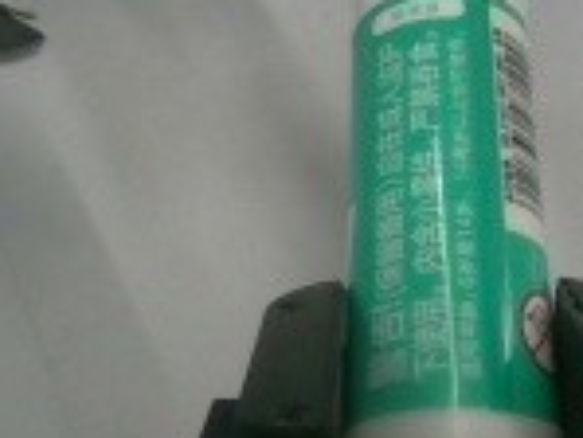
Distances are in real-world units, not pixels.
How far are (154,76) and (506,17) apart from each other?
4.50 inches

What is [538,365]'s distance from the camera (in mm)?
83

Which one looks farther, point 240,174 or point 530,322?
point 240,174

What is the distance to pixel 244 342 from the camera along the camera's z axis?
0.168 meters

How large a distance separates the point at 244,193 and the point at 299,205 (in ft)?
0.040

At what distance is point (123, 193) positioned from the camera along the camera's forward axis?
0.186 meters

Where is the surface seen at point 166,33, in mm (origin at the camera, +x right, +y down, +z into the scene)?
(-28, -41, 201)

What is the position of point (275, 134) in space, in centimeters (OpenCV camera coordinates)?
(-0.3, -1.7, 18.5)

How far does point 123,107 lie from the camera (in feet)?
0.639

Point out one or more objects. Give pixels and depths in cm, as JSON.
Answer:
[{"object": "green-and-white glue stick", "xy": [448, 306], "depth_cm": 8.3}]

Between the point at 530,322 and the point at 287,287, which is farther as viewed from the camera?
the point at 287,287

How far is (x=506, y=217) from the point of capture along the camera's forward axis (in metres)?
0.087

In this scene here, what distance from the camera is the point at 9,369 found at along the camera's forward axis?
0.175m

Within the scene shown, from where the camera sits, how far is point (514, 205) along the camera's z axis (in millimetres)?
88

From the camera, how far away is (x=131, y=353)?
0.561 ft

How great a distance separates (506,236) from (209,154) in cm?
10.8

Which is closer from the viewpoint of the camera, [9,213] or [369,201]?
[369,201]

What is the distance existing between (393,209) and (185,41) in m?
0.121
